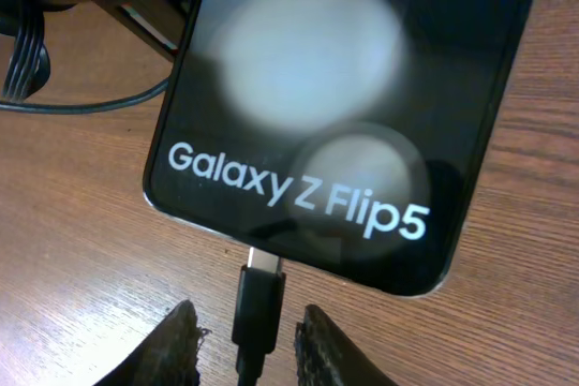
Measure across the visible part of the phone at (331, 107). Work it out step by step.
Actual size ≈ 7.1 cm
Edges: (176, 59), (483, 154)
Apparent size = sqrt((483 - 176)^2 + (154 - 59)^2) = 321 px
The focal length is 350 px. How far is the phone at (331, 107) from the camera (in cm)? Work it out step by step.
Depth = focal length * actual size / apparent size = 350 * 7.1 / 321 = 7.7 cm
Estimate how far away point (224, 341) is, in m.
0.217
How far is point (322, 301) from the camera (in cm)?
19.2
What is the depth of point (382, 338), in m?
0.174
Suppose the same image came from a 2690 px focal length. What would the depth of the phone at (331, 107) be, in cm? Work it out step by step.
Depth = focal length * actual size / apparent size = 2690 * 7.1 / 321 = 59.5 cm
